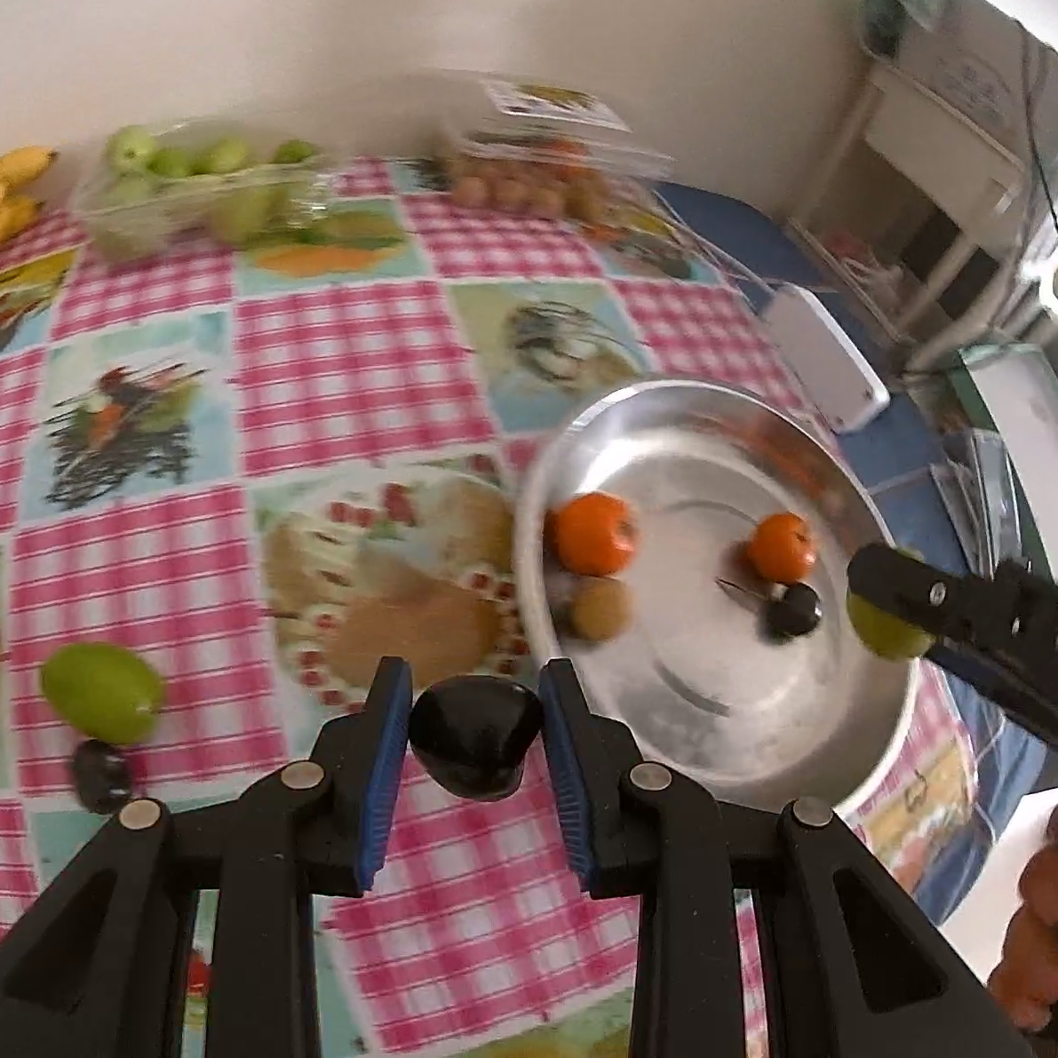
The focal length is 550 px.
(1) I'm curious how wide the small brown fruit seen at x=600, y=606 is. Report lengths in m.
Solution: about 0.025 m
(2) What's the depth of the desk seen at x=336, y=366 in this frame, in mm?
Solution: about 267 mm
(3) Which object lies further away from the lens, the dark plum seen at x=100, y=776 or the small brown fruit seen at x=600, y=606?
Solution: the small brown fruit
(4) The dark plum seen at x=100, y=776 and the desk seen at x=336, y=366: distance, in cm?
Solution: about 21.9 cm
